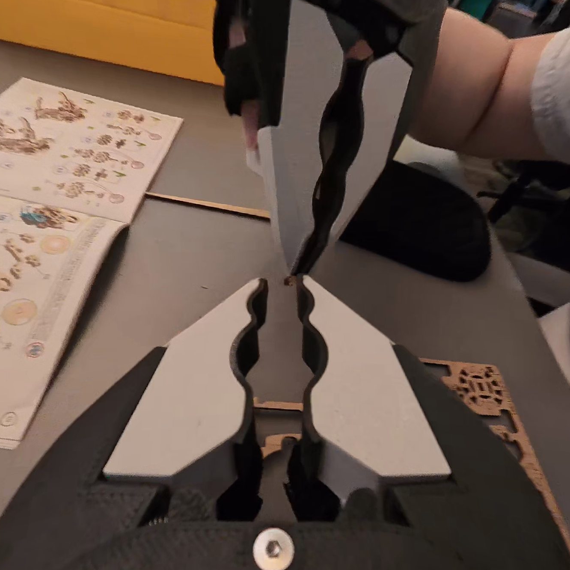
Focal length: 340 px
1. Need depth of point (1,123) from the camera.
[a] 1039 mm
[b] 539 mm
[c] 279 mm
c
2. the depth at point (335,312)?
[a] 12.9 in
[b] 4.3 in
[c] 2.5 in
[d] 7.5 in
b
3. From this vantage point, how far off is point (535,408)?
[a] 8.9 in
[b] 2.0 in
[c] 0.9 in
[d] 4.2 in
a
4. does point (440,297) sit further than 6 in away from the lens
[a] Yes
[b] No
a
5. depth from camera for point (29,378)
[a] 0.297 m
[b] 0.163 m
b
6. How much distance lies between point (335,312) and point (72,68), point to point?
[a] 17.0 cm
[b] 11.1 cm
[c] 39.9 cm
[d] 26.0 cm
c
